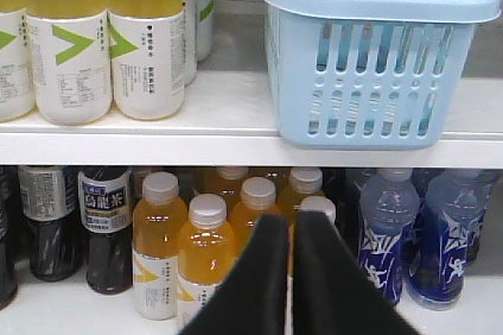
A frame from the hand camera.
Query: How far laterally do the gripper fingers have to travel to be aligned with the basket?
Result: right: 7.2 centimetres
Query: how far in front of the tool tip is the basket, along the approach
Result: 33.4 centimetres
